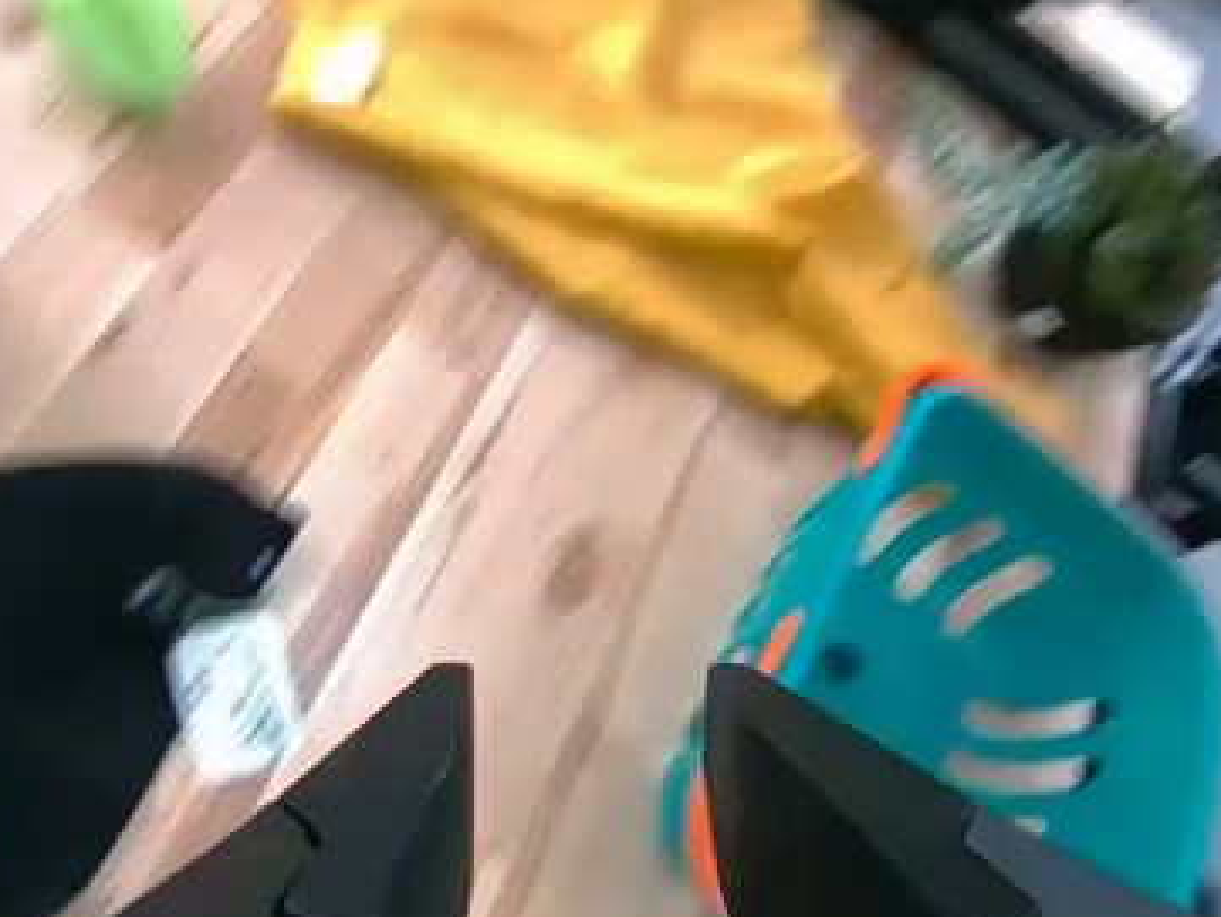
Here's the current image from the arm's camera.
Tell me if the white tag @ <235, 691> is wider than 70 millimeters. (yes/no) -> no
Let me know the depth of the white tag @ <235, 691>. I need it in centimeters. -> about 37 centimeters
